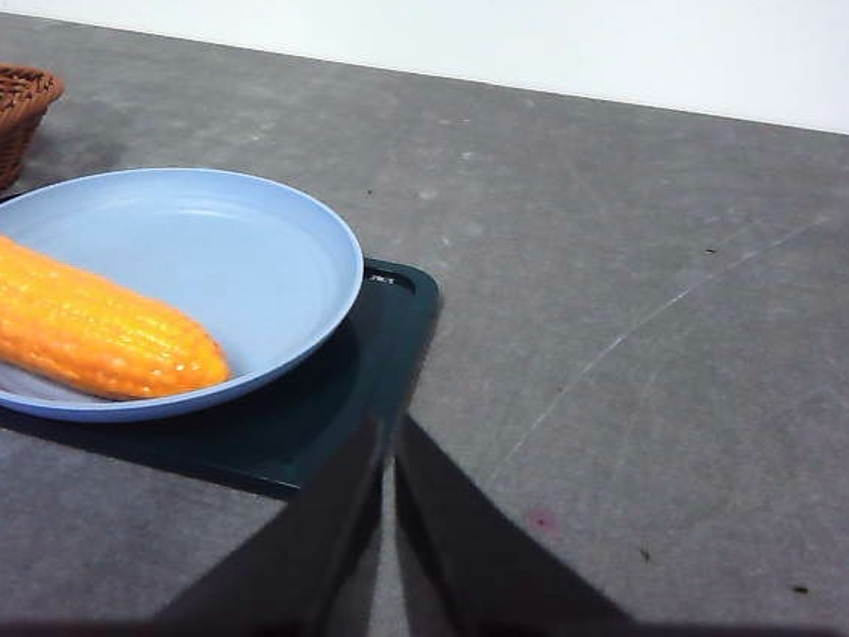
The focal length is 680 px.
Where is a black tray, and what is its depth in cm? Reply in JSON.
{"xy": [263, 443], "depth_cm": 26.8}
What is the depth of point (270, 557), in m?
0.07
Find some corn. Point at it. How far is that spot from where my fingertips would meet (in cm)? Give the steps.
Where the fingertips would meet: at (390, 435), depth ≈ 12.3 cm
Corn: at (41, 314), depth ≈ 26.0 cm
Ahead = object depth - fingertip depth = 26.0 - 12.3 = 13.7 cm
Right of the fingertips ≈ -13.1 cm
Down from the fingertips ≈ -1.3 cm
Total distance = √(ahead² + right² + down²) = √(13.7² + (-13.1)² + (-1.3)²) = 19.0 cm
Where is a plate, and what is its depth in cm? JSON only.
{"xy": [237, 249], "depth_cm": 37.4}
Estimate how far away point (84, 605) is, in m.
0.21
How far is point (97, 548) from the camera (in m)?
0.23
